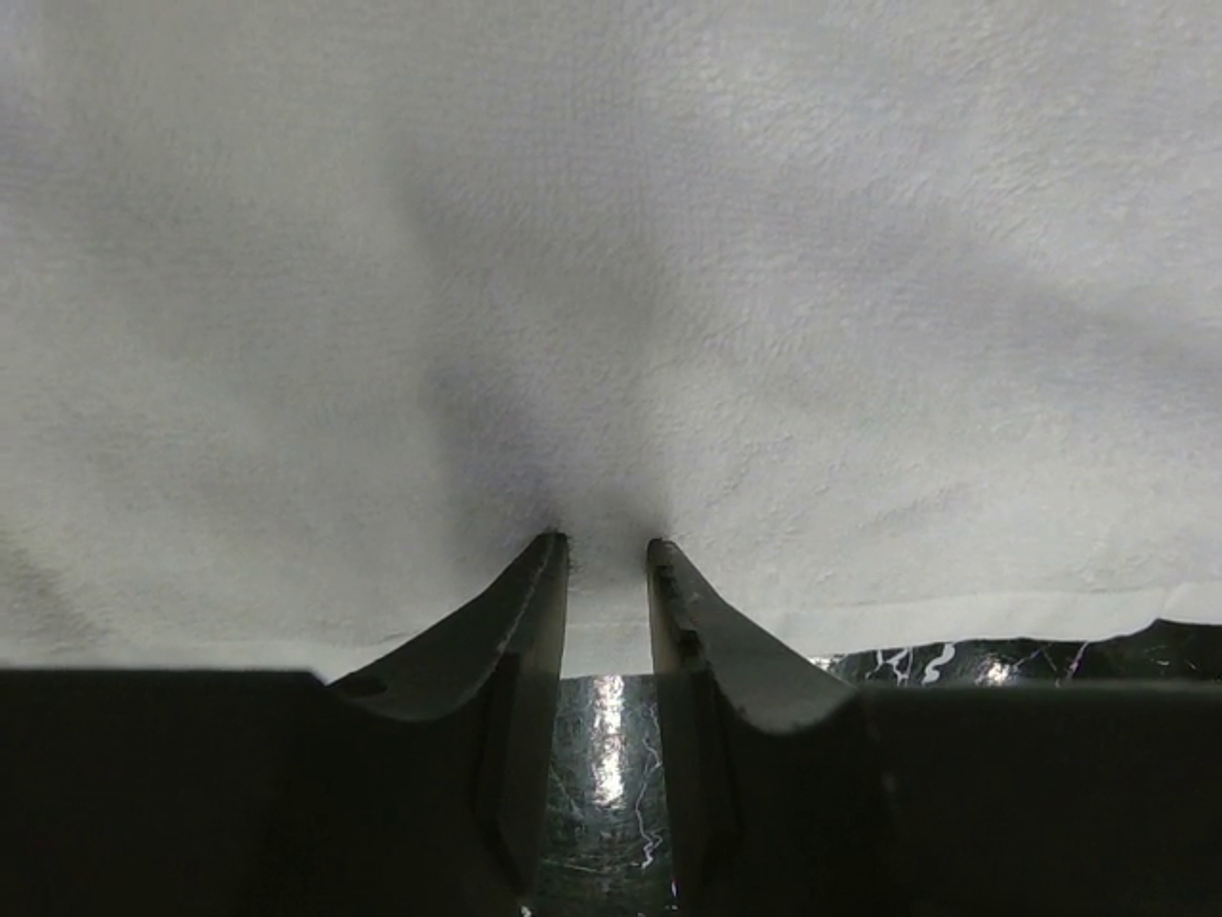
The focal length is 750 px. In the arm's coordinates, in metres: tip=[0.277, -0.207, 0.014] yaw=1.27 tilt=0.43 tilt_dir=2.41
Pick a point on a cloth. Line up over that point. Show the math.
Cloth: pixel (825, 295)
Spot straight below the gripper: (598, 544)
Offset right in the image ~ 0.040 m
Offset up in the image ~ 0.053 m
Image right, in the arm's axes = (cos(yaw), sin(yaw)) = (cos(1.27), sin(1.27)) = (0.296, 0.955)
Image up, in the arm's axes = (-sin(yaw), cos(yaw)) = (-0.955, 0.296)
Move = offset right * image right + offset up * image up = 0.040 * (0.296, 0.955) + 0.053 * (-0.955, 0.296) = (-0.039, 0.054) m
Target = tip + move = (0.277, -0.207) + (-0.039, 0.054) = (0.238, -0.153) m
Length of the move = sqrt((-0.039)**2 + 0.054**2) = 0.067 m
Lined up before the move (within 0.02 m)? 0.067 >= 0.02, so no
